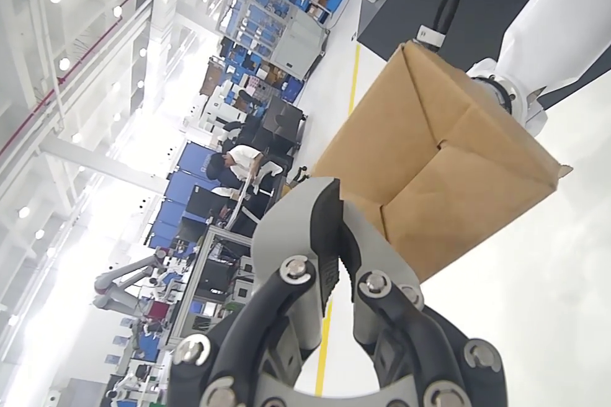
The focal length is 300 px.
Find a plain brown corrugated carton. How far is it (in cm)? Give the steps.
Location: (432, 160)
Opposite edges: (364, 96), (499, 229)
Apparent size = sqrt((499 - 364)^2 + (229 - 96)^2) = 190 px
Physical size: about 8.2 cm
Depth = focal length * physical size / apparent size = 300 * 8.2 / 190 = 12.9 cm
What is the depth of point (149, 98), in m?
7.340
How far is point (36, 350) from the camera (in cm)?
586.5
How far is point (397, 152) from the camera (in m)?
0.136
